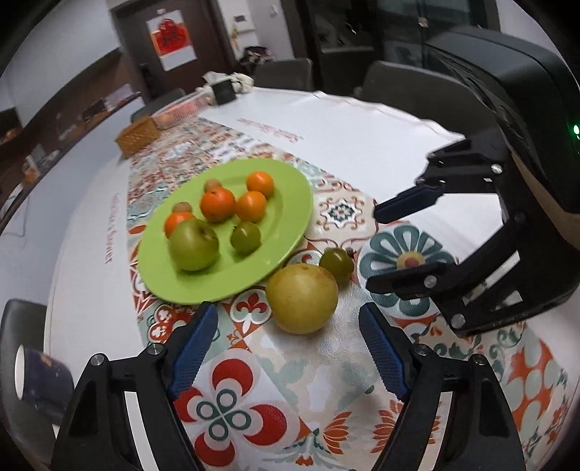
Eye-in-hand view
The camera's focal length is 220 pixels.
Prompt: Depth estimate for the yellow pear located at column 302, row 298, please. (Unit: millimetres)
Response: 131 millimetres from the camera.

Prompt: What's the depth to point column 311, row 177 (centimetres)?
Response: Looks like 27.5 centimetres.

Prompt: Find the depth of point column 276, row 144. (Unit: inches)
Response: About 14.1 inches.

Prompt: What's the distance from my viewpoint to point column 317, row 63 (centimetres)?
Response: I'd say 141.1 centimetres.

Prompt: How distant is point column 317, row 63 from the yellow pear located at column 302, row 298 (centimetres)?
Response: Close to 205.1 centimetres.

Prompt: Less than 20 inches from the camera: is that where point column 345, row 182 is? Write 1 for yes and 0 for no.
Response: 1

